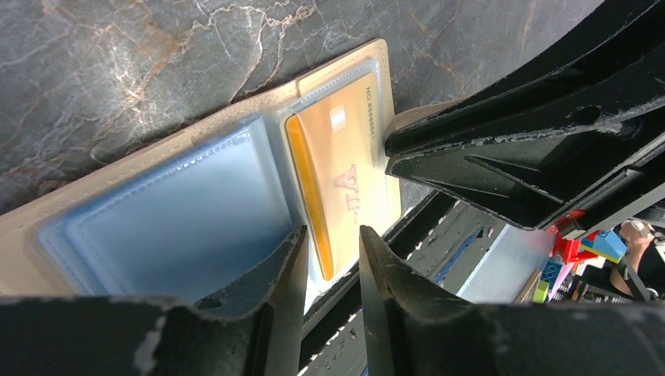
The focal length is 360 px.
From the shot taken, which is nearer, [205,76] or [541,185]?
[205,76]

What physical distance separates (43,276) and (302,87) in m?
0.096

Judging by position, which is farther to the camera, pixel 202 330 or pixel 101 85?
pixel 101 85

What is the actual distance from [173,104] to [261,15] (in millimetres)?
41

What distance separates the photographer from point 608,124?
0.125m

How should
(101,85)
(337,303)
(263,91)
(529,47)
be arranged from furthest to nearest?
(529,47), (337,303), (263,91), (101,85)

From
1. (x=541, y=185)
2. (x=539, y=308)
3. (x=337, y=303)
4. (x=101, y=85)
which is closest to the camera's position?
(x=539, y=308)

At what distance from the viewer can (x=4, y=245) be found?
0.278ft

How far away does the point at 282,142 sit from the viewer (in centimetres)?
13.1

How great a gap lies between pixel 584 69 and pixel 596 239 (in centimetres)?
71.6

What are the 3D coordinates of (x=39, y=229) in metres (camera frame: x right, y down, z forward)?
(-0.073, 0.010, 0.088)

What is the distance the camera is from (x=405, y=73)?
18.2cm

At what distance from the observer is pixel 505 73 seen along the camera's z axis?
281mm

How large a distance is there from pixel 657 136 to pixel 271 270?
142mm

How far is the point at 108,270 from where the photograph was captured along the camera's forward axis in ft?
0.333

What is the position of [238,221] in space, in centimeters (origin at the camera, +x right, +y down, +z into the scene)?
(-3.3, 1.2, 12.7)

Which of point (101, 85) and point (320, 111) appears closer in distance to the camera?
point (101, 85)

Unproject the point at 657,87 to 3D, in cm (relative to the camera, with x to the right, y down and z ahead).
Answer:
(10.8, -3.3, 11.6)

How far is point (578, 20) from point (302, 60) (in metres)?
0.418

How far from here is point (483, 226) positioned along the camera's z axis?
0.341m

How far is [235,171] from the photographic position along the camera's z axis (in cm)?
12.0

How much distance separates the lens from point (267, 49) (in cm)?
12.0

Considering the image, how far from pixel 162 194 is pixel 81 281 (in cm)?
3.2
